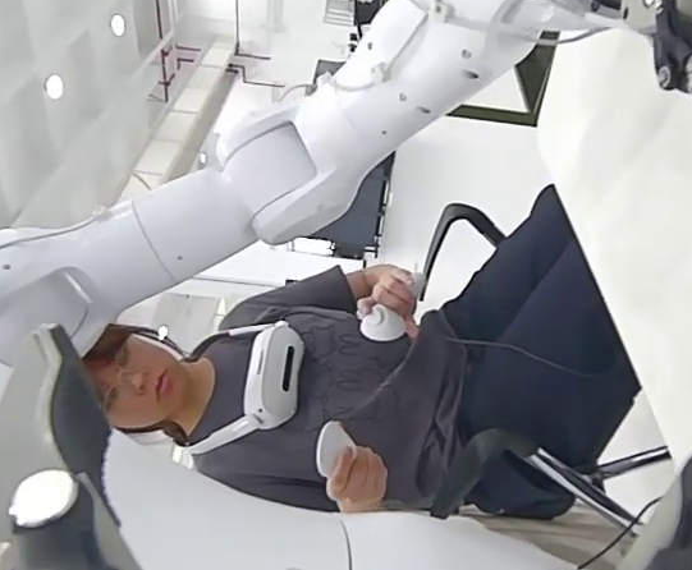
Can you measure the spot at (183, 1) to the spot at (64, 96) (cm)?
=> Around 192.5 cm, point to point.
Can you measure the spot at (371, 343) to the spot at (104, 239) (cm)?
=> Around 53.4 cm, point to point.
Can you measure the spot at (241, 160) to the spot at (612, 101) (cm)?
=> Around 31.7 cm, point to point.
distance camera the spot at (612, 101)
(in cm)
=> Roughly 49.9 cm.
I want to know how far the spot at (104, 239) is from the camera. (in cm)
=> The depth is 53.1 cm.
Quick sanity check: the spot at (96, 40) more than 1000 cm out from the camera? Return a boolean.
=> False
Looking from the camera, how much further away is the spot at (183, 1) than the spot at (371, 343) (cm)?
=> Something like 624.0 cm.
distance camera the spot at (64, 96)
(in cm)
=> The spot at (64, 96) sits about 630.5 cm away.
